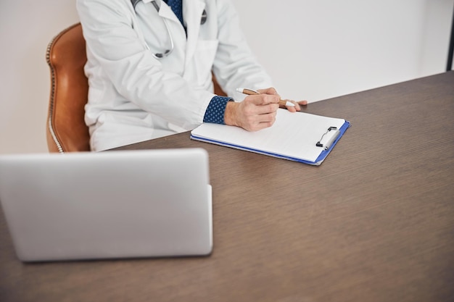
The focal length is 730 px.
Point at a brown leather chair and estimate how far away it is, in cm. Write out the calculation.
Position in the image: (70, 93)
Edge pixels: (69, 151), (73, 24)
Size in the image = sqrt((73 - 69)**2 + (151 - 24)**2) = 127 px
Physical size ~ 31.8 cm
Depth = focal length * physical size / size in the image = 730 * 31.8 / 127 = 182.8 cm
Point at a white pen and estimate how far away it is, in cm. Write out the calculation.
Position in the image: (254, 93)
Edge pixels: (236, 88), (294, 105)
Size in the image = sqrt((294 - 236)**2 + (105 - 88)**2) = 60 px
Physical size ~ 13.4 cm
Depth = focal length * physical size / size in the image = 730 * 13.4 / 60 = 163.0 cm
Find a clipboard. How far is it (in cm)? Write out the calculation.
Position in the image: (281, 136)
Edge pixels: (191, 136), (343, 135)
Size in the image = sqrt((343 - 191)**2 + (136 - 135)**2) = 152 px
Physical size ~ 31.5 cm
Depth = focal length * physical size / size in the image = 730 * 31.5 / 152 = 151.3 cm
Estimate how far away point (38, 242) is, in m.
1.18
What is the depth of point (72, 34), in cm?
184.6
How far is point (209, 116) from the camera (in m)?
1.61
